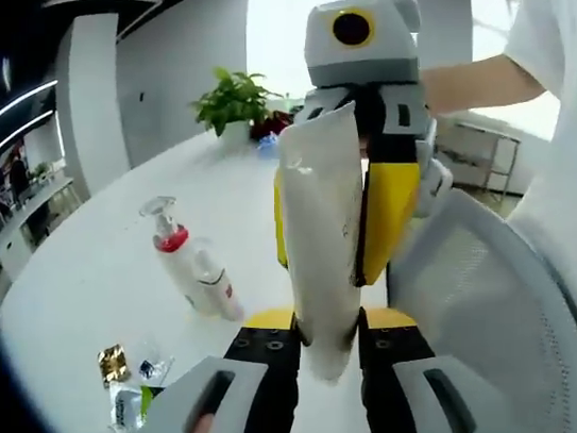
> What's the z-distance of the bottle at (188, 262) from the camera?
approximately 0.239 m
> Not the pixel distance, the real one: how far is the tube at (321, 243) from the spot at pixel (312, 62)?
approximately 0.125 m
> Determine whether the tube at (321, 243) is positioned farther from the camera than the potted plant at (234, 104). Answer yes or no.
no
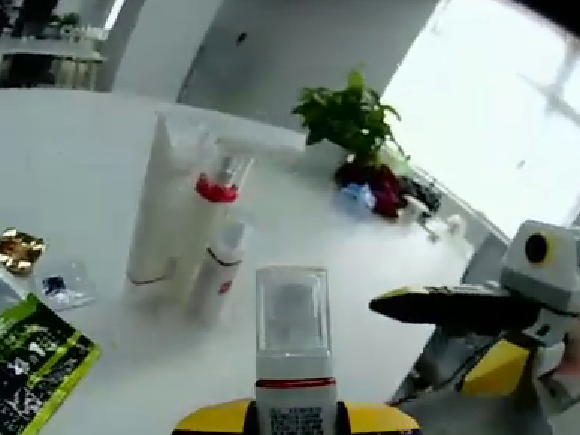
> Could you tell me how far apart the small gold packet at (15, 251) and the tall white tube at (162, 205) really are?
approximately 0.192 m
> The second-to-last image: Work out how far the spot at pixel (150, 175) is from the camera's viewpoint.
approximately 0.829 m
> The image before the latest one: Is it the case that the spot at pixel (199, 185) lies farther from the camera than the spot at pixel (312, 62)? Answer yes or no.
yes
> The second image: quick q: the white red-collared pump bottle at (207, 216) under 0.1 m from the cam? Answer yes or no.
no
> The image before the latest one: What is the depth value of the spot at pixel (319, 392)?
approximately 0.184 m
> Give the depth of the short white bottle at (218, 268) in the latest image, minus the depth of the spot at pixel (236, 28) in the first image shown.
-1.447 m
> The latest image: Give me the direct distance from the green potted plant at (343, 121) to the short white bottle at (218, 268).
approximately 0.784 m
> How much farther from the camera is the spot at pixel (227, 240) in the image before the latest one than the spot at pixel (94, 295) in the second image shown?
0.163 m
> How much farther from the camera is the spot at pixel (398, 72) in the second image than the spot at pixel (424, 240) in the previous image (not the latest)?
1.913 m
